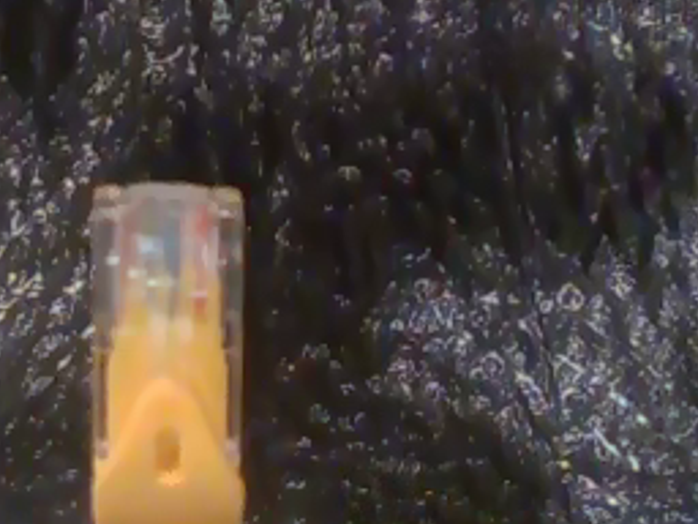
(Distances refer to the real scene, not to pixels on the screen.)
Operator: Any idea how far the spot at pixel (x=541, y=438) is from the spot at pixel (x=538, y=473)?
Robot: 0.8 centimeters
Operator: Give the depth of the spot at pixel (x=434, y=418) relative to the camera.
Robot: 36.3 centimeters
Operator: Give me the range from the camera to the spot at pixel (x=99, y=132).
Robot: 37.0 centimeters
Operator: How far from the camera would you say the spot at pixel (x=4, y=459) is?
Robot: 36.1 centimeters
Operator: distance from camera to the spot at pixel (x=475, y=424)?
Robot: 36.3 centimeters
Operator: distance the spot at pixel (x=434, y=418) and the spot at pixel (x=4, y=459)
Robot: 9.5 centimeters
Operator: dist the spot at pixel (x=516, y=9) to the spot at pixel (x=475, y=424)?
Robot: 9.1 centimeters
